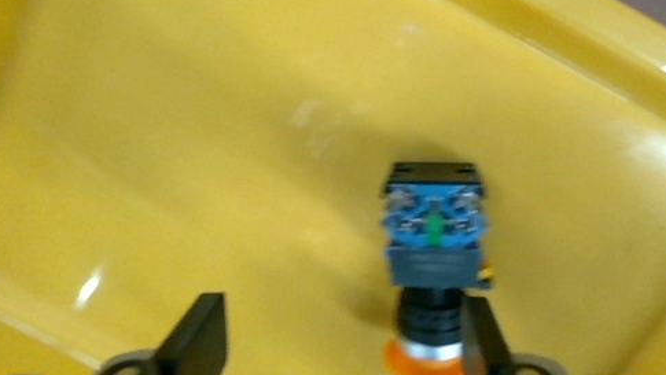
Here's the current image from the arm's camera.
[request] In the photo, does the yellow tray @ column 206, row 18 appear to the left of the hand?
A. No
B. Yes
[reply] B. Yes
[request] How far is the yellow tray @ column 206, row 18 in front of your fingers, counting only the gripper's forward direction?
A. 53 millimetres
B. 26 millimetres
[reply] A. 53 millimetres
